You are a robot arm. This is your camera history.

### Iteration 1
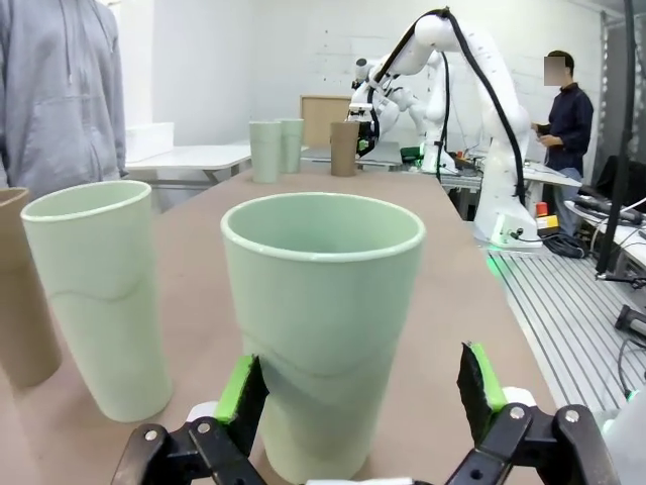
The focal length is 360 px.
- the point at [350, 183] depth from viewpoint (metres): 0.975
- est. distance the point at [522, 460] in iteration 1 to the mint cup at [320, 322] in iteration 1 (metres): 0.083
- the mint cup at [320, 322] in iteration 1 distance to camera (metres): 0.131

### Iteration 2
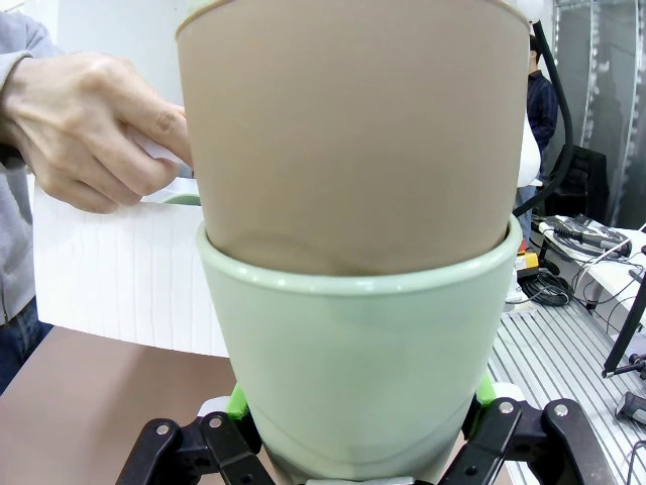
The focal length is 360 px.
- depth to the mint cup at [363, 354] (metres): 0.070
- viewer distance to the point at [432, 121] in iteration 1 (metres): 1.977

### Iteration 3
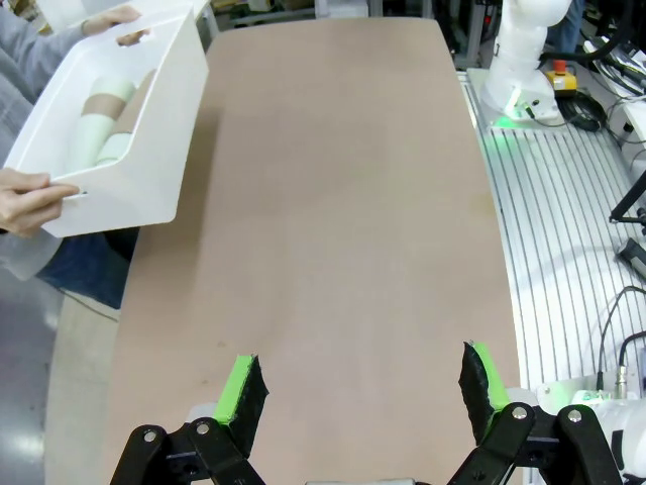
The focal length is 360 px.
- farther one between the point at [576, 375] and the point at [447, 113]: point at [447, 113]
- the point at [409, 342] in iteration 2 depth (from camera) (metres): 0.070
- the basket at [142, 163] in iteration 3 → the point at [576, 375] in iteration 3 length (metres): 0.740

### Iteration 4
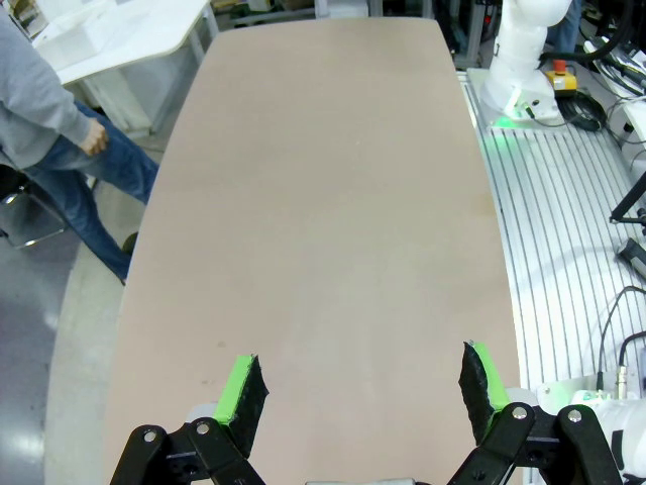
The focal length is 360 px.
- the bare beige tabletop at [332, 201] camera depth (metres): 0.576
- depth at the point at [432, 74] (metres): 0.698
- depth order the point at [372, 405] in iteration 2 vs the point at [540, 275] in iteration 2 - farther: point at [540, 275] in iteration 2
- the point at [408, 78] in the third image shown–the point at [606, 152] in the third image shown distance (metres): 0.569
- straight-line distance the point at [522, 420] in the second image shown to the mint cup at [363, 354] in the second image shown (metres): 0.060
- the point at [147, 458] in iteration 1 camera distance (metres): 0.078
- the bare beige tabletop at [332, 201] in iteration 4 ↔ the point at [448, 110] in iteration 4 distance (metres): 0.308
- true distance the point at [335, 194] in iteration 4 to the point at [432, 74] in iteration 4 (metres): 0.381
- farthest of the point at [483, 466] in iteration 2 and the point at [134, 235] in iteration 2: point at [134, 235] in iteration 2
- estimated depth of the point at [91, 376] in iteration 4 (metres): 1.390
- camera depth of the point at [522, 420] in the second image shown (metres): 0.090
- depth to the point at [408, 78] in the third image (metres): 0.697
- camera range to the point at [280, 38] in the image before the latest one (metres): 0.809
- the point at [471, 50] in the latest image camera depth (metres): 1.838
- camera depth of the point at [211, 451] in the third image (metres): 0.086
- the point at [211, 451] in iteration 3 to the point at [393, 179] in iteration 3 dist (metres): 0.550
